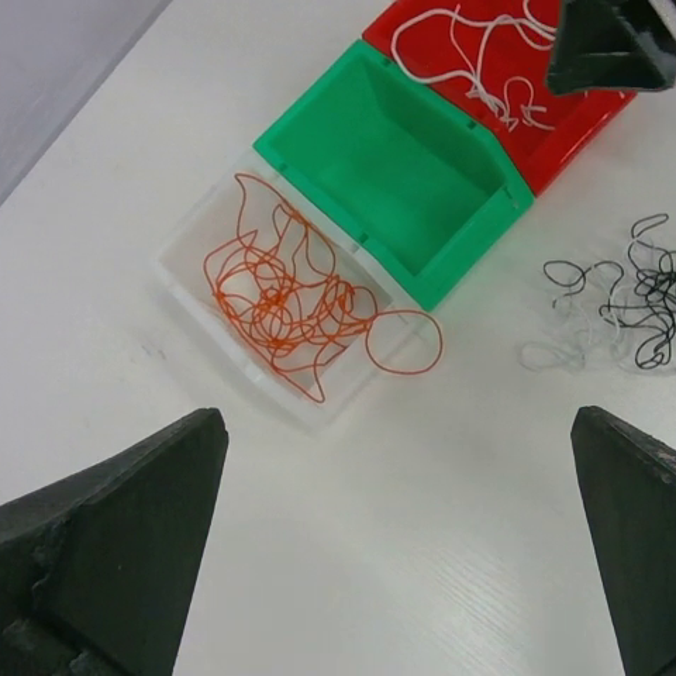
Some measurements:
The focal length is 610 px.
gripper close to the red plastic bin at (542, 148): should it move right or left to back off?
Left
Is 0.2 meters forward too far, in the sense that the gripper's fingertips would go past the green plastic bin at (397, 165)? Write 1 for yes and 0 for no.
0
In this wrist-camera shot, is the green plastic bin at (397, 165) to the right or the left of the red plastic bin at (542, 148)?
Left
